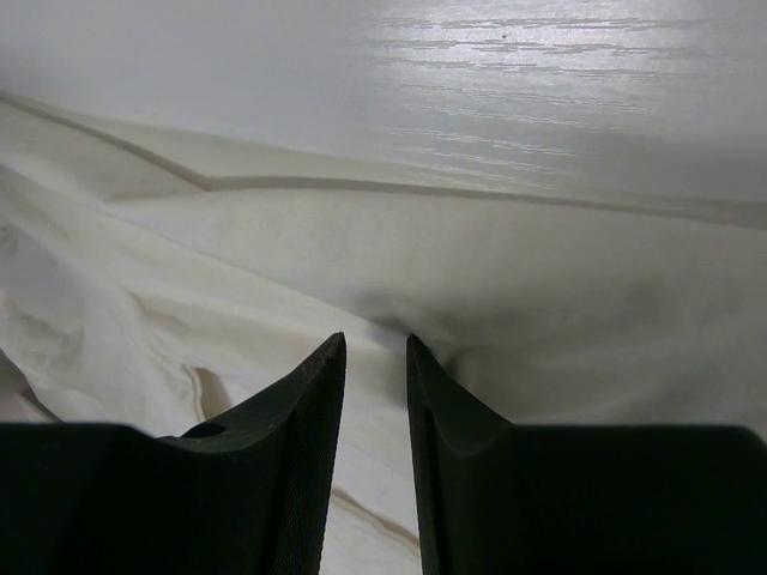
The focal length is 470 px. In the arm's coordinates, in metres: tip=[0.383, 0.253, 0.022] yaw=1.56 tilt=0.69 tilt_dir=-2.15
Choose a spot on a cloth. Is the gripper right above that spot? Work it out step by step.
Cloth: at (176, 264)
Spot straight below the gripper: (384, 336)
Gap right in the picture ≈ -0.110 m
Gap up in the picture ≈ -0.004 m
Picture right, in the arm's axes = (cos(yaw), sin(yaw)) = (cos(1.56), sin(1.56)) = (0.011, 1.000)
Picture up, in the arm's axes = (-sin(yaw), cos(yaw)) = (-1.000, 0.011)
Move = gap right × picture right + gap up × picture up = -0.110 × (0.011, 1.000) + (-0.004) × (-1.000, 0.011) = (0.003, -0.110) m
Goal = tip + move = (0.383, 0.253) + (0.003, -0.110) = (0.386, 0.143) m
Length of the move = √(0.003² + (-0.110)²) = 0.110 m
Lined up (within 0.02 m)? 0.110 ≥ 0.02, so no
